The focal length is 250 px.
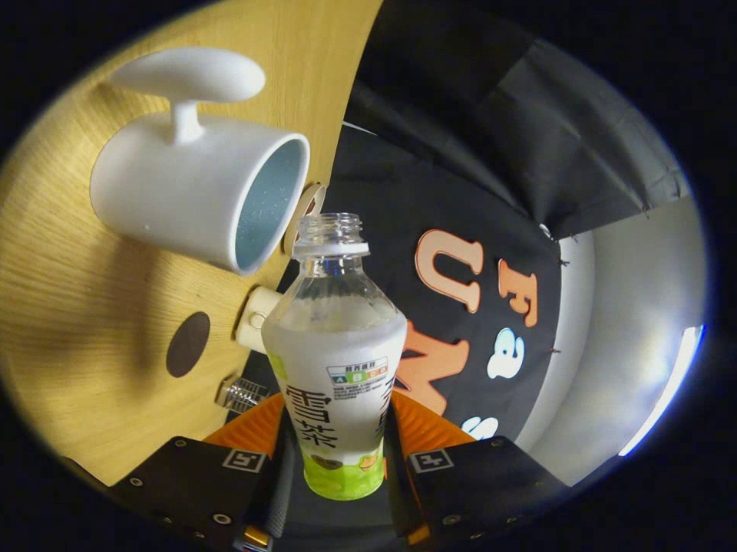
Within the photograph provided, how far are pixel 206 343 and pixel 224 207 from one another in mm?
292

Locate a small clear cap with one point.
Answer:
(241, 395)

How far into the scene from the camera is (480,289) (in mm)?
871

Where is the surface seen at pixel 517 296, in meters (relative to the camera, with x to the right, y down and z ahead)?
(0.656, 0.093, 0.960)

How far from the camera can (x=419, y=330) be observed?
733 millimetres

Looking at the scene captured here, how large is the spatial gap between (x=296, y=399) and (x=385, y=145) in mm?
1084

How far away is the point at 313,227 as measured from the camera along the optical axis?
90 mm

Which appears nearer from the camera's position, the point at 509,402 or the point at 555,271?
the point at 509,402

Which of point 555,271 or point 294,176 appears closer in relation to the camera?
point 294,176

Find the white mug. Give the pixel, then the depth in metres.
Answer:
[190, 195], 0.061 metres

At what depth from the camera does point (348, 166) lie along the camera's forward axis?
849mm

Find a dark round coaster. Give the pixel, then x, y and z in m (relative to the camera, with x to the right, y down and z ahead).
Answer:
(186, 344), at (-0.192, 0.084, 0.209)

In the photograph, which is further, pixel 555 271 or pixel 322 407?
pixel 555 271

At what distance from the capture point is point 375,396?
0.091m

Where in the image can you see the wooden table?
[74, 307]

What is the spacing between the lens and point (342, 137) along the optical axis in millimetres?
876

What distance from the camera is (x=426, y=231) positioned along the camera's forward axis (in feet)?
2.820

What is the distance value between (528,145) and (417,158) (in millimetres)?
515

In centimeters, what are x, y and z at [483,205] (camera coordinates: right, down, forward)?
(52.6, -37.0, 102.0)

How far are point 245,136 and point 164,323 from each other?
191 mm

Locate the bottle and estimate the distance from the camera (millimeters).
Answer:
[335,360], 78 millimeters

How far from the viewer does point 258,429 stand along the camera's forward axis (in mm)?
85
